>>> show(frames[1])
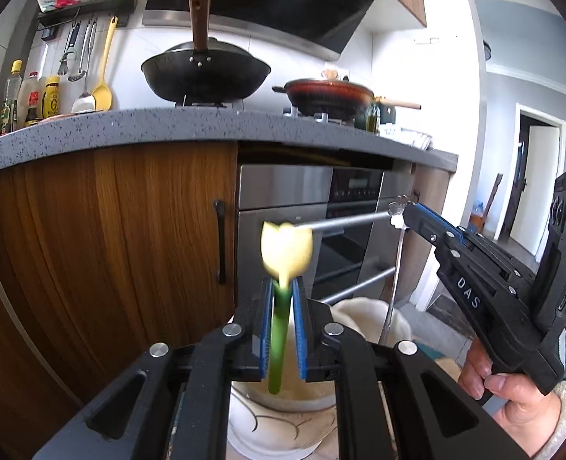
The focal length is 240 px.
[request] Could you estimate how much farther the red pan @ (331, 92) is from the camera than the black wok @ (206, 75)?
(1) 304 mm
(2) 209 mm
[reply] (2) 209 mm
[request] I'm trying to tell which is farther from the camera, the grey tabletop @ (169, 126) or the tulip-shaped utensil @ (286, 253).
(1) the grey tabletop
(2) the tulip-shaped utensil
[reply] (1) the grey tabletop
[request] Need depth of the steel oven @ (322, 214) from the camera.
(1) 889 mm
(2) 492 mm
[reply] (2) 492 mm
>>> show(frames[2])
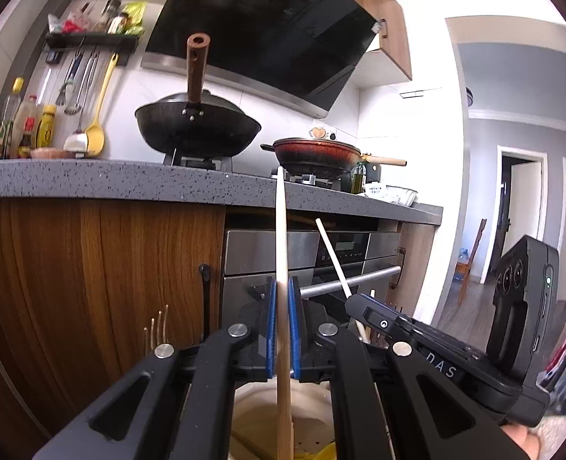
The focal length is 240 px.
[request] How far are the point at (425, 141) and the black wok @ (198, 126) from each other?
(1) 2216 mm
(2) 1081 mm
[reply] (2) 1081 mm
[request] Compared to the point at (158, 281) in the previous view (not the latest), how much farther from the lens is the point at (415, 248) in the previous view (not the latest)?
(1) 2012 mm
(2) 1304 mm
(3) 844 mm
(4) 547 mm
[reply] (4) 547 mm
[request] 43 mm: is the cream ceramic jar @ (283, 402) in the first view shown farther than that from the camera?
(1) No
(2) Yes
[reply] (2) Yes
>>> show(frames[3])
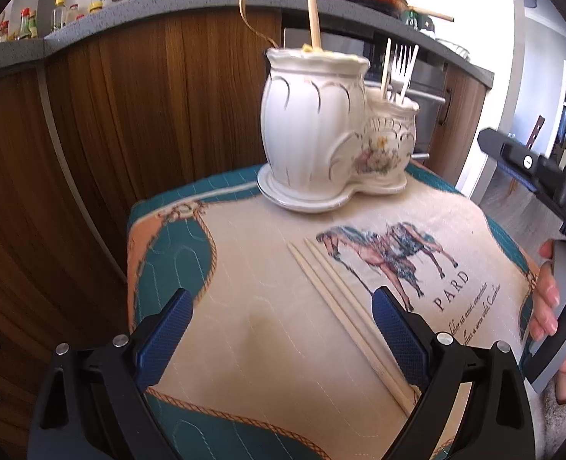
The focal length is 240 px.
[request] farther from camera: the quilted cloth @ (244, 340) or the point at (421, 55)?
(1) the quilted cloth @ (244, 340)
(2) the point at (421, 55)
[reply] (2) the point at (421, 55)
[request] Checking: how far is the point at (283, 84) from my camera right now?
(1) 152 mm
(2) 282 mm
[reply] (1) 152 mm
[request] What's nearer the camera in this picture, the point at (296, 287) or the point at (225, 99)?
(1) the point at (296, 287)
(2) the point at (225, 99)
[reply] (1) the point at (296, 287)
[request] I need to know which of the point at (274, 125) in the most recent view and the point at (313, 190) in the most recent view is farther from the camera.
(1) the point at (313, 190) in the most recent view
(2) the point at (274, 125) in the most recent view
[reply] (1) the point at (313, 190) in the most recent view
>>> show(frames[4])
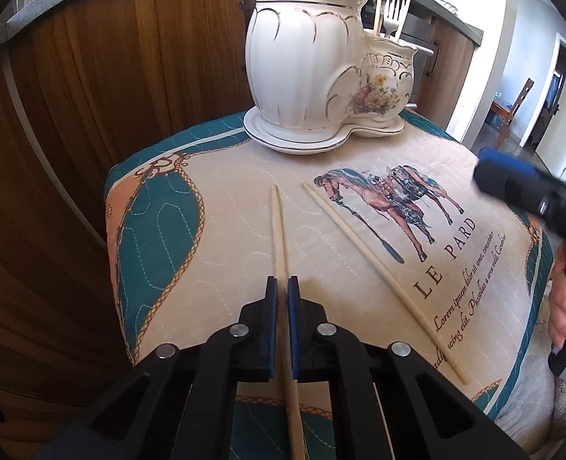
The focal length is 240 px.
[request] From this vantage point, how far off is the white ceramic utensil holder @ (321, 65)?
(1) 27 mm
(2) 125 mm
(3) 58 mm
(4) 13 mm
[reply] (2) 125 mm
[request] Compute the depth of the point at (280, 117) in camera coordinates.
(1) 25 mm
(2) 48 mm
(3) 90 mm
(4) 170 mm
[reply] (4) 170 mm
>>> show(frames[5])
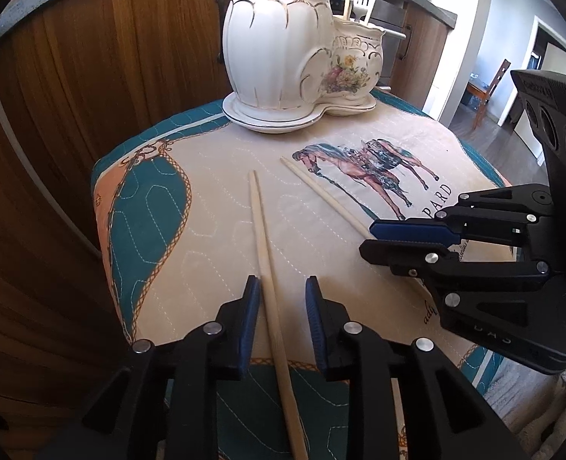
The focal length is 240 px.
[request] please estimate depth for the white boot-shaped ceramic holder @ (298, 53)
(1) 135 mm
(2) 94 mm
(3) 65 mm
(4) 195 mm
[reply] (1) 135 mm
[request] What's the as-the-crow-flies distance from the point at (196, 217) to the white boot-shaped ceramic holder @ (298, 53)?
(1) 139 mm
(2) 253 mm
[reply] (1) 139 mm
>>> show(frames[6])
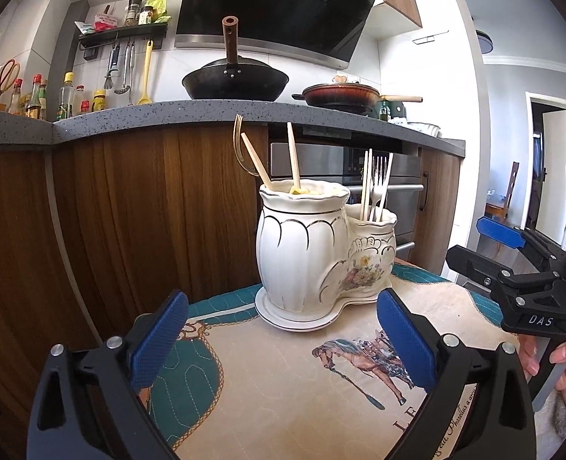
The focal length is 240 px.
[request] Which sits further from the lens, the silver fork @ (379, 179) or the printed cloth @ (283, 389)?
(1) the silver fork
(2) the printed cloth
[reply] (1) the silver fork
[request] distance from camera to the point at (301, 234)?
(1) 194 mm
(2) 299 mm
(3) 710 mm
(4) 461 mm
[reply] (1) 194 mm
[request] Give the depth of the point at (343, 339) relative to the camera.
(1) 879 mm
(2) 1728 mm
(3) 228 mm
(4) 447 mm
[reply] (3) 228 mm
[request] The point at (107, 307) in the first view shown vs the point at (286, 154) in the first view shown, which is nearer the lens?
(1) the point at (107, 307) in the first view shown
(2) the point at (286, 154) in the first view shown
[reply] (1) the point at (107, 307) in the first view shown
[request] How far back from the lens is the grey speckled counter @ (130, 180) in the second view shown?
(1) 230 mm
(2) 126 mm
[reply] (1) 230 mm
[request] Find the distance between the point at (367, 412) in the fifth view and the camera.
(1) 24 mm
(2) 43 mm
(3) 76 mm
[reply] (2) 43 mm
